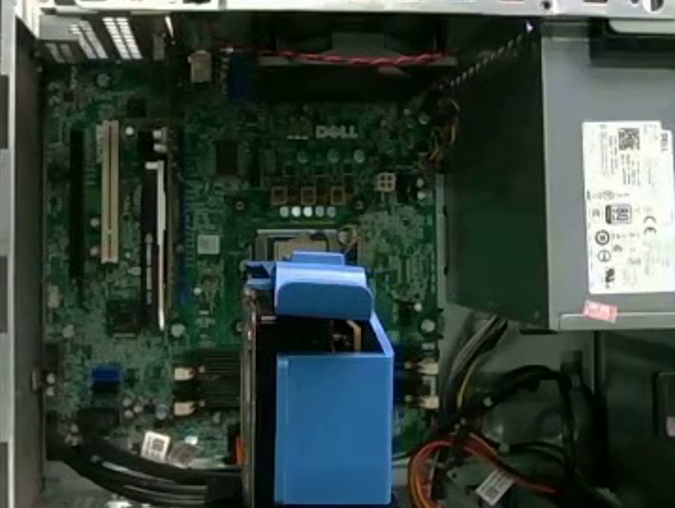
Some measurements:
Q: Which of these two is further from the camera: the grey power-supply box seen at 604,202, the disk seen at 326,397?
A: The grey power-supply box is farther.
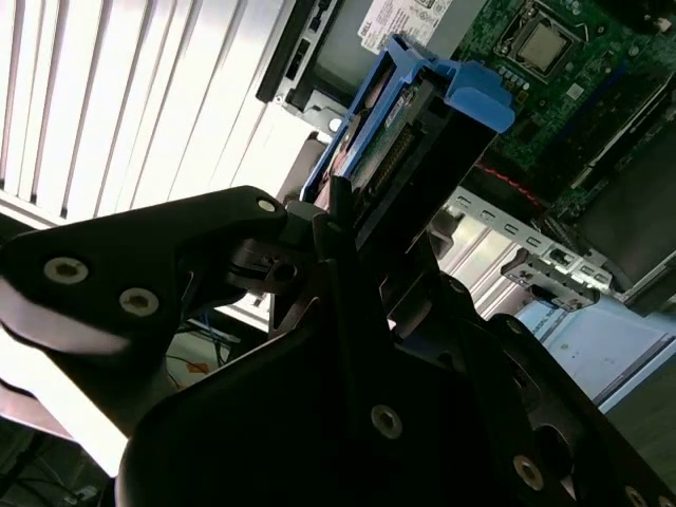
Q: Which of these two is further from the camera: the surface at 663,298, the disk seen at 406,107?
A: The surface at 663,298 is farther.
